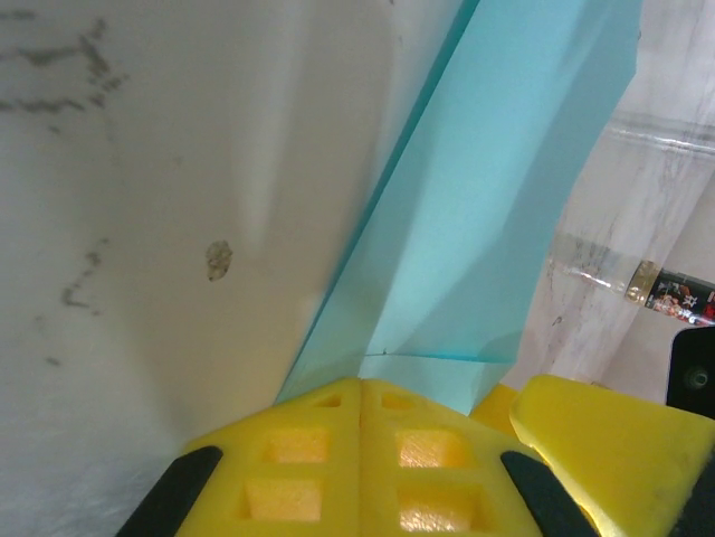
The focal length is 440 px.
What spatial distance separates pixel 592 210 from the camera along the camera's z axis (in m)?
0.182

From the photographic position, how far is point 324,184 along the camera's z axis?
6.3cm

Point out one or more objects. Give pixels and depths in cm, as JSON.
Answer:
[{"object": "paper", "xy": [492, 201], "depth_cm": 10.4}]

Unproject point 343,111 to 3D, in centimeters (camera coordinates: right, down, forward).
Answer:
(-0.2, -2.1, 6.0)

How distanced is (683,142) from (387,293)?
1.014ft

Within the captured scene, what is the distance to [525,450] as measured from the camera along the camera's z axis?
63 mm

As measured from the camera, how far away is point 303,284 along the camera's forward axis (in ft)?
0.224

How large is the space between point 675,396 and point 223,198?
0.194m

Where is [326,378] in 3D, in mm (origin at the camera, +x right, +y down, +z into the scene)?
(-6, 21, 84)

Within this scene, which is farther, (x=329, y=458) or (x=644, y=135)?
(x=644, y=135)

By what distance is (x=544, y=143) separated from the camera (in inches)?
4.46

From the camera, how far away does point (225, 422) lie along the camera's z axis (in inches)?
2.67

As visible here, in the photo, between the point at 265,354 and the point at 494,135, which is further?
the point at 494,135

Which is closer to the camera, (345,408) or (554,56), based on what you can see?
(345,408)

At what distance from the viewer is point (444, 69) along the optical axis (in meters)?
0.073

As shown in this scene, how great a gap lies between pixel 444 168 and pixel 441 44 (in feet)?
0.073

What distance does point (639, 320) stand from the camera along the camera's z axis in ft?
1.930

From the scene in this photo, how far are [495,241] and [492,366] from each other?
0.042 m
